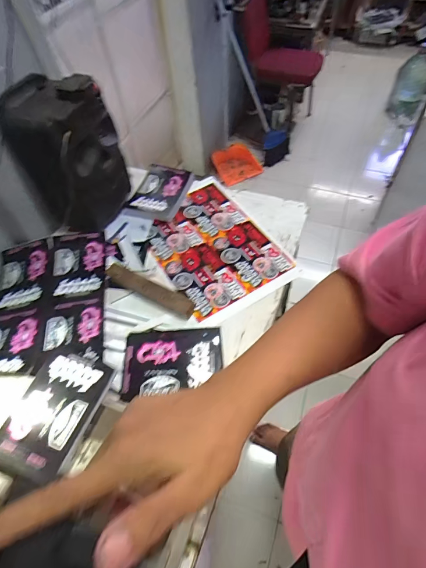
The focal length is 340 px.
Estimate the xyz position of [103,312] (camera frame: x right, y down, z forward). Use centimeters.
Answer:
(-26.8, 7.0, 84.8)

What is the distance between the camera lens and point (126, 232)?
101.7 cm

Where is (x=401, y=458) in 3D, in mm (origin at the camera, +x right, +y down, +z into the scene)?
(129, 119, 226)

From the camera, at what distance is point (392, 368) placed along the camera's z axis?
271 mm

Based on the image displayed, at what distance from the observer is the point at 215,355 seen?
76.0 cm

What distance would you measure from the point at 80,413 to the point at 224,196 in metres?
0.759

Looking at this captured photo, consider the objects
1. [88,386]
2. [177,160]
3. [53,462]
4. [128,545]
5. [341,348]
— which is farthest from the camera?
[177,160]

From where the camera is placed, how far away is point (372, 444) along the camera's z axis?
26.1cm

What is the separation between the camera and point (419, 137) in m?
1.246

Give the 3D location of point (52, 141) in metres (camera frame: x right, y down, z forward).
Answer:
(-0.354, -0.316, 0.769)

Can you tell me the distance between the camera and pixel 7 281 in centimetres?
95.3

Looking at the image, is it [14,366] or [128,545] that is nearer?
[128,545]

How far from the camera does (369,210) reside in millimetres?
2156

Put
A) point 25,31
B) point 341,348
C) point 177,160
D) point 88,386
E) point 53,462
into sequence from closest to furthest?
point 341,348 < point 53,462 < point 88,386 < point 25,31 < point 177,160

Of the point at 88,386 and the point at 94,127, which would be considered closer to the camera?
the point at 88,386

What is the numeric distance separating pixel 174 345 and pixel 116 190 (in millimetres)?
451

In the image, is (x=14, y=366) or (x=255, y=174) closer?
(x=14, y=366)

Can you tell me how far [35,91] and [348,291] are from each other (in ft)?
3.084

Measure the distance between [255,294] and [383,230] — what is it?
526 millimetres

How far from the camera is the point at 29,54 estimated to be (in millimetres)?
832

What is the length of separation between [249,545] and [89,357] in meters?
0.935

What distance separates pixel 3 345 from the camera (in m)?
0.807

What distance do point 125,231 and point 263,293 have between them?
0.454 m
